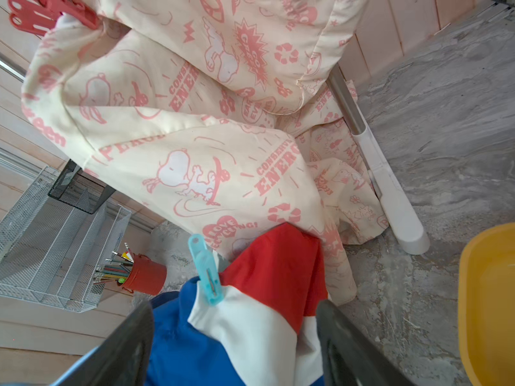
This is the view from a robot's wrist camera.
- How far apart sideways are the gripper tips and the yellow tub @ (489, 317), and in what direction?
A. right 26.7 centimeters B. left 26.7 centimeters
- A
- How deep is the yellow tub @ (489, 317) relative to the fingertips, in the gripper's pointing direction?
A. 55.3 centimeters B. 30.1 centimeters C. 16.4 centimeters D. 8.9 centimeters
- D
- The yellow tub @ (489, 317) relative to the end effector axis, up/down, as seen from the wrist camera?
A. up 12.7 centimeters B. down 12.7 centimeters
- B
